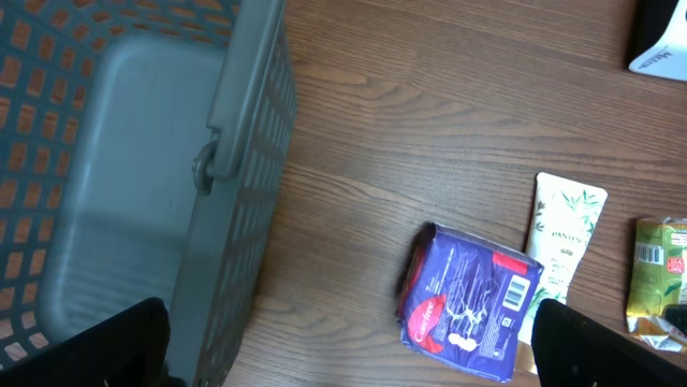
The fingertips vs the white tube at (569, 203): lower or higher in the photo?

Lower

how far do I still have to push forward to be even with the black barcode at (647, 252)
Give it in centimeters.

23.8 cm

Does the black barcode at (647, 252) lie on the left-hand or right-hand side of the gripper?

Right

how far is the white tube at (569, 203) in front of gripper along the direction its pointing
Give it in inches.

10.6 in

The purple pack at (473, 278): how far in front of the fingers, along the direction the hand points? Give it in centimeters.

20.4 cm

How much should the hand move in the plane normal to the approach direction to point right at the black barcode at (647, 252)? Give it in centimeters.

Right 32.7 cm / down 14.7 cm

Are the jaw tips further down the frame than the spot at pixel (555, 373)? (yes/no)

No

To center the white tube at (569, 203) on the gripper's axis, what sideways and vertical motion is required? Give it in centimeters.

Right 24.9 cm / down 10.5 cm

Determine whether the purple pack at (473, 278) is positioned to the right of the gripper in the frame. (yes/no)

Yes

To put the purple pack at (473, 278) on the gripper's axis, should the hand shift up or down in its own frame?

Down

